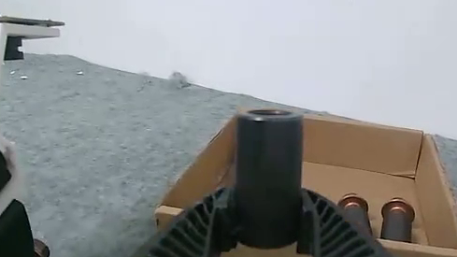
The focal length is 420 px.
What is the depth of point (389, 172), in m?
0.350
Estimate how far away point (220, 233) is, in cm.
10.8
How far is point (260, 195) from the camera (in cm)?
11.0
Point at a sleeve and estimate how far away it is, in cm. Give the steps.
Pixel: (268, 161)
Opposite edges: (235, 179), (301, 179)
Size in the image = 301 − 235 = 66 px
True size ≈ 1.8 cm
Depth = focal length × true size ÷ size in the image = 420 × 1.8 ÷ 66 = 11.5 cm
